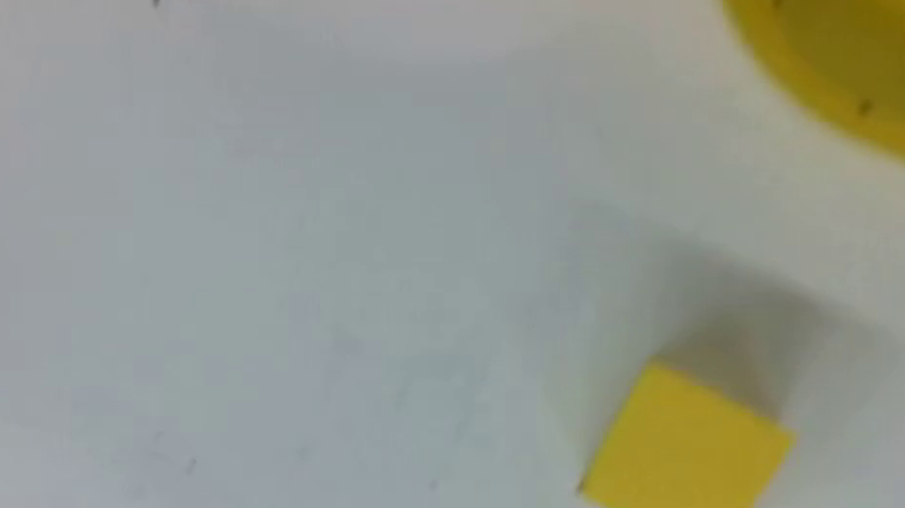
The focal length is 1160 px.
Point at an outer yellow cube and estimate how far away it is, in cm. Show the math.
Pixel: (686, 460)
Edge pixels: (615, 424), (755, 500)
Size in pixels = √((755 - 615)² + (500 - 424)²) = 159 px
Actual size ≈ 3.4 cm
Distance from the camera = focal length × actual size / size in pixels = 1160 × 3.4 / 159 = 24.8 cm
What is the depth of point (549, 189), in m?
0.291
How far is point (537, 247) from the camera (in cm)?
29.3
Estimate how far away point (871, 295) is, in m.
0.282
